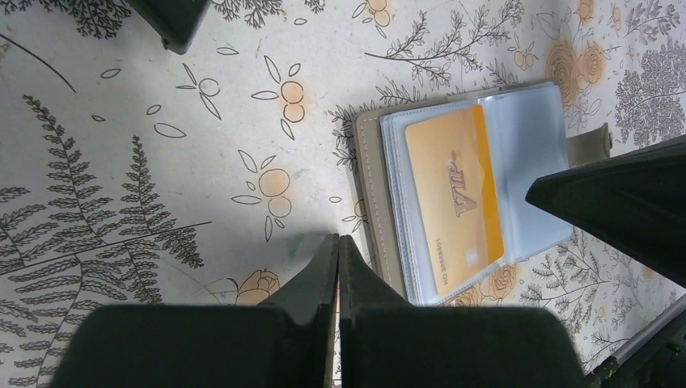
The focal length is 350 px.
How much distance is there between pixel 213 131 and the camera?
0.409ft

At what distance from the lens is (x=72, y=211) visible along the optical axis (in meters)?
0.106

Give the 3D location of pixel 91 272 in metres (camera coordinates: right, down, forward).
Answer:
(-0.080, 0.024, 0.109)

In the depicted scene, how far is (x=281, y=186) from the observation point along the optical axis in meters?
0.139

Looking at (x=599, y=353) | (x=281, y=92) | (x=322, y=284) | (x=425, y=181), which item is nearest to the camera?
(x=322, y=284)

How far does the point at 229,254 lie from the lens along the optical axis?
0.428 ft

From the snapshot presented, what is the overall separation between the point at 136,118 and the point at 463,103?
0.465ft

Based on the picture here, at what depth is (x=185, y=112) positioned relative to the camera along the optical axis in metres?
0.120

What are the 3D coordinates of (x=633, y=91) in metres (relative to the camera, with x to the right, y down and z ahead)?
(0.239, -0.088, 0.285)

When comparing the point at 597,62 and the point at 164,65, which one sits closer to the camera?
the point at 164,65

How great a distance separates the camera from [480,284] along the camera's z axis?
0.203m

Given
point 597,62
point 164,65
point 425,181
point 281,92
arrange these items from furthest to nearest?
1. point 597,62
2. point 425,181
3. point 281,92
4. point 164,65

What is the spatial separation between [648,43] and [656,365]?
29.0cm

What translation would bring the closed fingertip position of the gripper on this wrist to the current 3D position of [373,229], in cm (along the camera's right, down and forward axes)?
(1.5, -0.4, 1.0)

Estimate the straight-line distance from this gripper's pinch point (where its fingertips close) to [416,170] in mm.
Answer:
47

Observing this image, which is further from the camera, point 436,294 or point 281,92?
point 436,294

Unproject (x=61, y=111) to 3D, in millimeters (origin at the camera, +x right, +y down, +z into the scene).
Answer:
(-85, -26, 103)

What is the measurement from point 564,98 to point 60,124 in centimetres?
27.4

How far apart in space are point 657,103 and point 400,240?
315 millimetres

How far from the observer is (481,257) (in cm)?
18.4

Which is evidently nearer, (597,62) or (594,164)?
(594,164)

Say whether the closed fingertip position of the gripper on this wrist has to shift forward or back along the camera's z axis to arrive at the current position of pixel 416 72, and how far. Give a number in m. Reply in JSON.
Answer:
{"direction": "forward", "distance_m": 0.020}

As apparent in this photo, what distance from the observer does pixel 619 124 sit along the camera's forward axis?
277 mm

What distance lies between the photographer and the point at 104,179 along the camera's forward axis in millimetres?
109

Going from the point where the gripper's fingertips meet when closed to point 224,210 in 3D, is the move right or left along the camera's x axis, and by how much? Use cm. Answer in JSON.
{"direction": "left", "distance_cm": 4.2}

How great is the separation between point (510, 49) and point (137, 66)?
0.194 meters

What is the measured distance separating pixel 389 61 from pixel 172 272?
0.127 m
